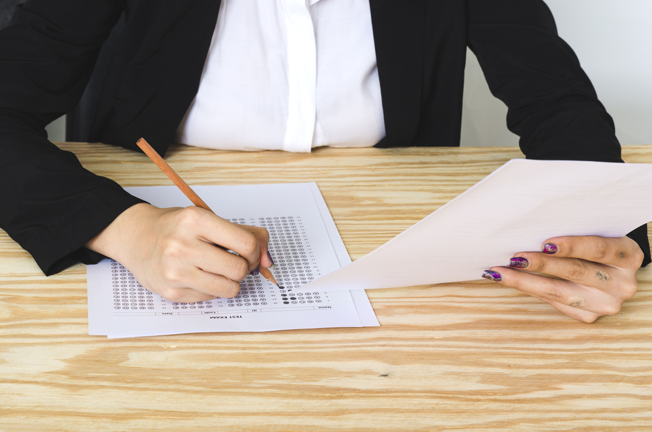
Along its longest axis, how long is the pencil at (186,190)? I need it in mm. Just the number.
156
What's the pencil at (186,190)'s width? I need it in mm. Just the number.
6
